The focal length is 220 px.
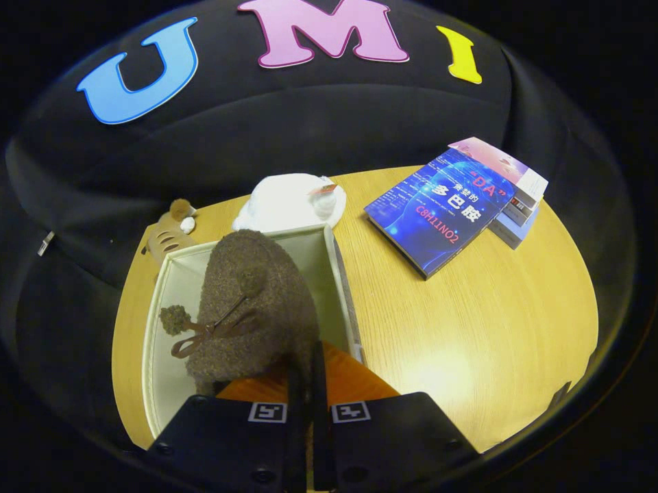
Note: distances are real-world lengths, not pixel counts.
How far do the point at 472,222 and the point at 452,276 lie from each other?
0.105 m

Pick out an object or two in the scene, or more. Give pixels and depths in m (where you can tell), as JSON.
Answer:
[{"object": "open storage box", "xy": [334, 276]}, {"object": "blue book", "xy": [444, 212], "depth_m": 0.327}, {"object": "round wooden table", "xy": [482, 322], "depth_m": 0.263}, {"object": "brown fuzzy shoe", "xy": [256, 302], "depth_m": 0.112}, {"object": "small brown striped toy", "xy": [170, 233], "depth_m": 0.417}]

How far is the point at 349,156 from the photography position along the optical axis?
0.547 metres

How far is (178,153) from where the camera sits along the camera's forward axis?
0.419m

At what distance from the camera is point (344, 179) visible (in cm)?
52.4

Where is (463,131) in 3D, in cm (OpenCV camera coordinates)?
(44.4, -42.6, 53.5)

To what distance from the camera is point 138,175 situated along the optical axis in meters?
0.420

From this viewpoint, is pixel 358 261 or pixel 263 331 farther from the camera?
pixel 358 261

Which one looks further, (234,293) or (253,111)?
(253,111)

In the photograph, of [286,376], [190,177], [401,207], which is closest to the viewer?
[286,376]

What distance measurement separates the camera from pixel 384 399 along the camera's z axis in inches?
2.44

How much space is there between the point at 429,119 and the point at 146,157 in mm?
766

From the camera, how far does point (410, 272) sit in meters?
0.342

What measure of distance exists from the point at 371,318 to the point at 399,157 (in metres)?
0.517

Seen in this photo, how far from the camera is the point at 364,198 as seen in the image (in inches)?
18.36

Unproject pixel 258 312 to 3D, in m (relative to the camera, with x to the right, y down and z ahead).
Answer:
(-0.036, 0.039, 0.107)

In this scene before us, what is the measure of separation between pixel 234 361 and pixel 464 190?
16.27 inches

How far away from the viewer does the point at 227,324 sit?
3.94 inches
